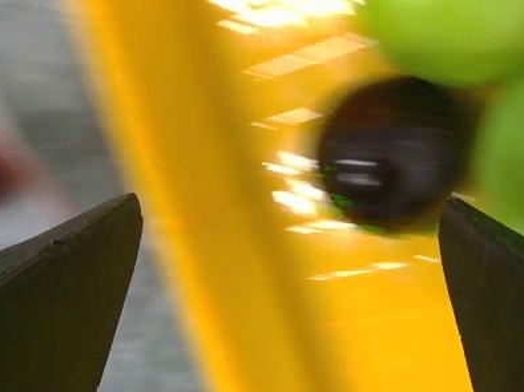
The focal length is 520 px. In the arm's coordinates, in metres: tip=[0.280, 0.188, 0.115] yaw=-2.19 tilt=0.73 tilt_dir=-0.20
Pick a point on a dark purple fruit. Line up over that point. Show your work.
Dark purple fruit: at (393, 145)
Where the gripper would land: (342, 163)
Gap right in the picture ~ 0.019 m
Gap up in the picture ~ 0.010 m
Picture right, in the arm's axes = (cos(yaw), sin(yaw)) = (cos(-2.19), sin(-2.19)) = (-0.580, -0.814)
Picture up, in the arm's axes = (-sin(yaw), cos(yaw)) = (0.814, -0.580)
Move = gap right * picture right + gap up * picture up = 0.019 * (-0.580, -0.814) + 0.010 * (0.814, -0.580) = (-0.003, -0.021) m
New position = tip + move = (0.280, 0.188) + (-0.003, -0.021) = (0.277, 0.167) m
Distance to move = sqrt((-0.003)**2 + (-0.021)**2) = 0.021 m
Lined up already (within 0.02 m)? 0.021 >= 0.02, so no
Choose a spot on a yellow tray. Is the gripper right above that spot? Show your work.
Yellow tray: at (322, 327)
Where the gripper would land: (342, 163)
Gap right in the picture ~ -0.024 m
Gap up in the picture ~ -0.104 m
Picture right, in the arm's axes = (cos(yaw), sin(yaw)) = (cos(-2.19), sin(-2.19)) = (-0.580, -0.814)
Picture up, in the arm's axes = (-sin(yaw), cos(yaw)) = (0.814, -0.580)
Move = gap right * picture right + gap up * picture up = -0.024 * (-0.580, -0.814) + (-0.104) * (0.814, -0.580) = (-0.071, 0.080) m
New position = tip + move = (0.280, 0.188) + (-0.071, 0.080) = (0.209, 0.268) m
Distance to move = sqrt((-0.071)**2 + 0.080**2) = 0.107 m
Lined up (within 0.02 m)? 0.107 >= 0.02, so no
